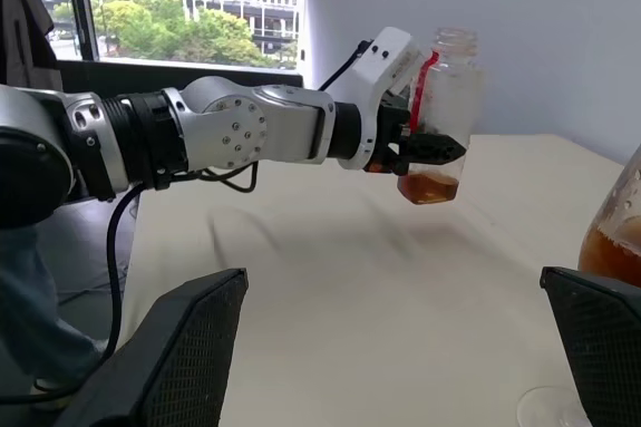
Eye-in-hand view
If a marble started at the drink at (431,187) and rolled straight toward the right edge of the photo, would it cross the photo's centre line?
no
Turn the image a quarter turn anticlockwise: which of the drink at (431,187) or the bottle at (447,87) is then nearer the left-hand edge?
the bottle
